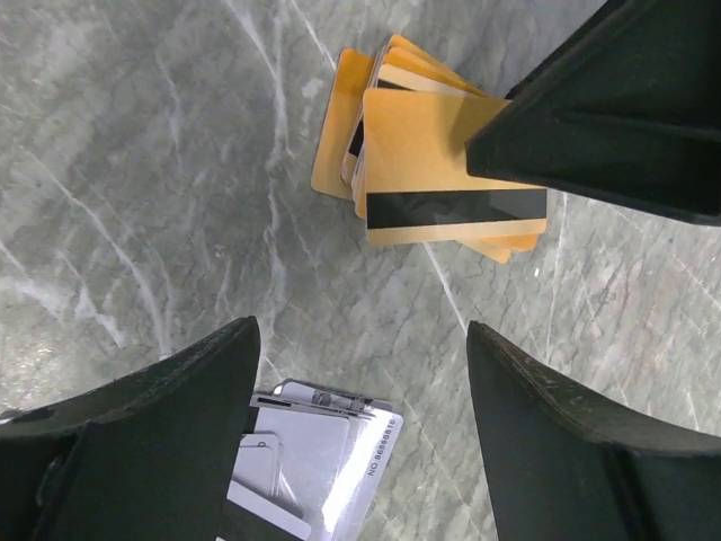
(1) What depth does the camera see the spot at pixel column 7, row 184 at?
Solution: 14.4 centimeters
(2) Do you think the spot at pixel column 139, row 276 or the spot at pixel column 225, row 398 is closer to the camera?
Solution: the spot at pixel column 225, row 398
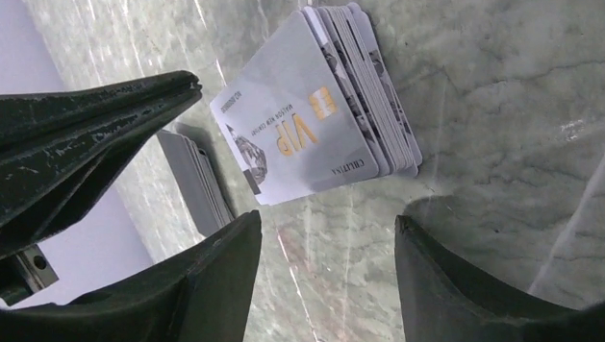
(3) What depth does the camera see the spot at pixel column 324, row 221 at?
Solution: 19.5 centimeters
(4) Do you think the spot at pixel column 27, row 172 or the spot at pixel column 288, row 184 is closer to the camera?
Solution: the spot at pixel column 27, row 172
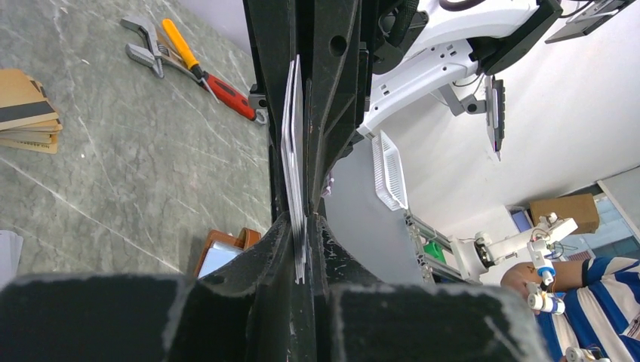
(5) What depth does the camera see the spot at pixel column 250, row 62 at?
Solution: 67.1 centimeters
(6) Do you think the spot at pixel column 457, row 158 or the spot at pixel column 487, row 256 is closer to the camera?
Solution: the spot at pixel column 487, row 256
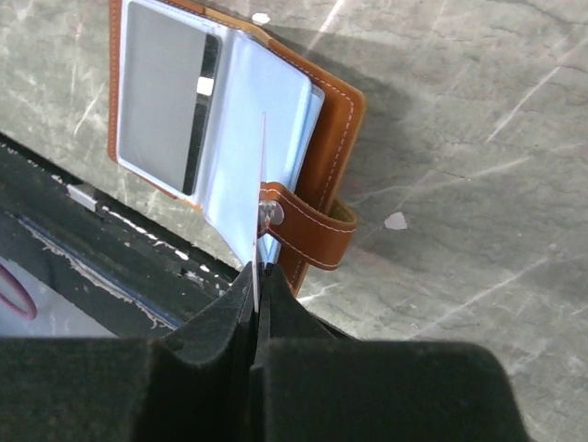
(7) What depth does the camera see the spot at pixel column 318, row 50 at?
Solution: 16.7 centimeters
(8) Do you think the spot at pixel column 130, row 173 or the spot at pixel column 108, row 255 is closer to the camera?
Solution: the spot at pixel column 130, row 173
